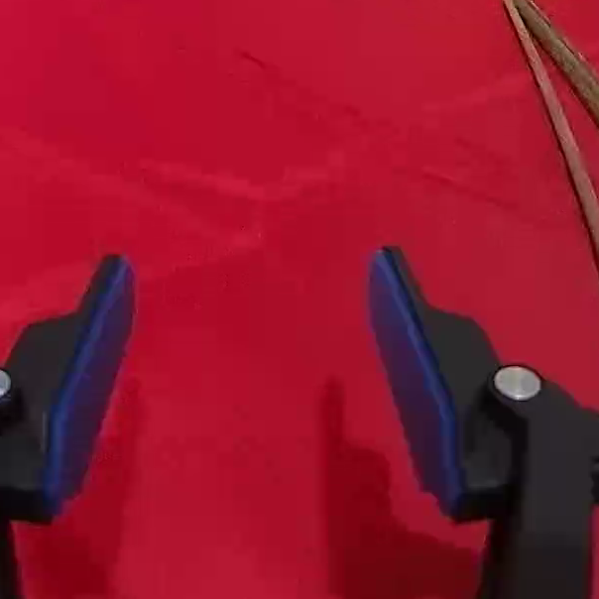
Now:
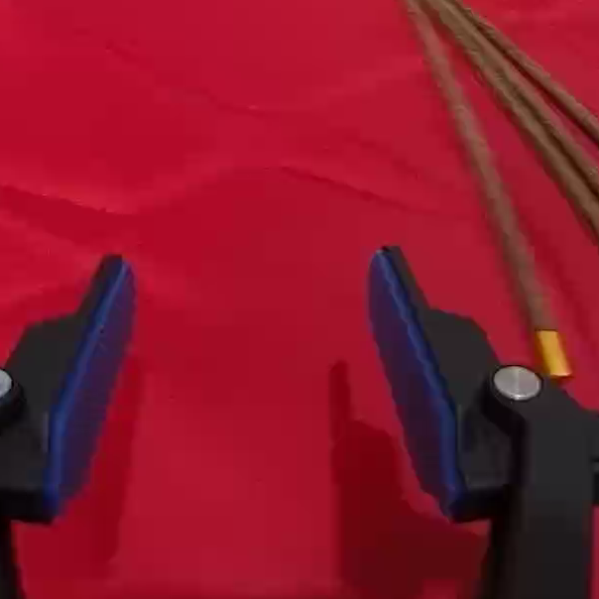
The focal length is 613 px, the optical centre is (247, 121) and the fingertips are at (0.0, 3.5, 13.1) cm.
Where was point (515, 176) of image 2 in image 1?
out of view
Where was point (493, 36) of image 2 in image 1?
[584, 63]
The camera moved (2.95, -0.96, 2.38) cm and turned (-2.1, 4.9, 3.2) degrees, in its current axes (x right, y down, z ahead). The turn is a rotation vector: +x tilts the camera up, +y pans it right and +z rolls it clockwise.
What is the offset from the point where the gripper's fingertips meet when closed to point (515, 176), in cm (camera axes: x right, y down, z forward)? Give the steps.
Same point in image 1: out of view, so can't triangulate
Depth by eye ≈ 21.7 cm
Right of the camera ≈ 10.2 cm
Down from the camera ≈ 2.1 cm
From the fingertips = (right, down, depth) - fingertips = (10.2, 2.1, 21.7) - (0.0, 3.5, 13.1) = (10.2, -1.4, 8.6) cm
Between the fingers? no
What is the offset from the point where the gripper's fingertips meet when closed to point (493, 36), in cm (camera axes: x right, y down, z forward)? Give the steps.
Same point in image 1: (584, 63)
Lens distortion: too large to triangulate
Depth by eye ≈ 28.9 cm
Right of the camera ≈ 12.4 cm
Down from the camera ≈ -4.3 cm
From the fingertips = (right, down, depth) - fingertips = (12.4, -4.3, 28.9) - (0.0, 3.5, 13.1) = (12.4, -7.8, 15.8) cm
Between the fingers? no
